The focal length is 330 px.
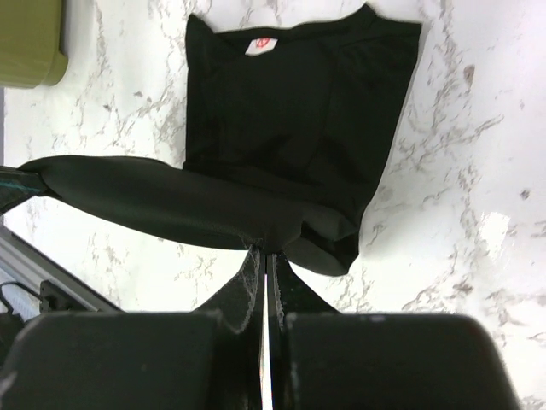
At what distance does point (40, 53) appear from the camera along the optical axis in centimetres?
44.5

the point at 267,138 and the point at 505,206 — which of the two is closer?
the point at 505,206

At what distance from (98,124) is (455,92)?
43.7 centimetres

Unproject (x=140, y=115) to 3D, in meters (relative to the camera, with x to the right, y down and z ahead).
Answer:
(-0.165, -0.113, 0.419)

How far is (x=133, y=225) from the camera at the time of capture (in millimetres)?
213

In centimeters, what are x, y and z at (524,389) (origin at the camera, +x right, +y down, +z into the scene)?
(19.2, 14.0, 25.1)

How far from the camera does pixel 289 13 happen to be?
30.4 centimetres

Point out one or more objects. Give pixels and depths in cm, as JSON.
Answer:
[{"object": "shirt", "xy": [299, 111], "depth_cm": 31.0}, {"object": "tub", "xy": [30, 43], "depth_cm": 43.0}]

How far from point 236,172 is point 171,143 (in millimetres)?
112

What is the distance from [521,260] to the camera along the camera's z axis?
24.2 centimetres

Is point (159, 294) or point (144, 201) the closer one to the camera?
point (144, 201)

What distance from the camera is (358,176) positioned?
285 millimetres

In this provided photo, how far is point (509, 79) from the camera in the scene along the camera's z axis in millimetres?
232

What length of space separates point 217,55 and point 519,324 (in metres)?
0.353

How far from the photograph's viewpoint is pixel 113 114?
0.444 meters

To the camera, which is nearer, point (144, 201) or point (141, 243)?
point (144, 201)

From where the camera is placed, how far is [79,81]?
18.54 inches

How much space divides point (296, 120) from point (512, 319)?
0.779 feet
